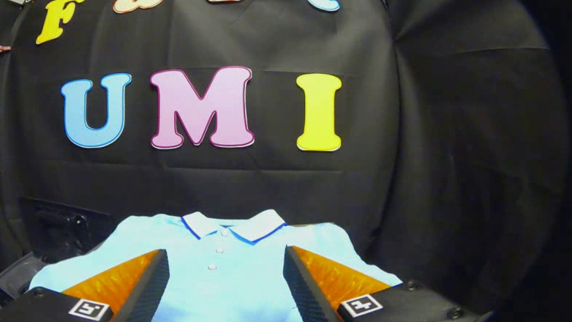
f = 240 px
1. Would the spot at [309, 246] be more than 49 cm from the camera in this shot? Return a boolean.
false
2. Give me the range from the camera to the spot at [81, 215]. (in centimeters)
The spot at [81, 215] sits about 36.5 cm away.
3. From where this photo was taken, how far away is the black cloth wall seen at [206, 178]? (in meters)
The camera is 0.755 m from the black cloth wall seen at [206, 178].
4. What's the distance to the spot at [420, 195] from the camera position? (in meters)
Maybe 0.754 m.
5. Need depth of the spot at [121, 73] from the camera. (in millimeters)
It's about 637 mm away.
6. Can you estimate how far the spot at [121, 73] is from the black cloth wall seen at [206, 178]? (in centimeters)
Straight line: 53.0 cm.
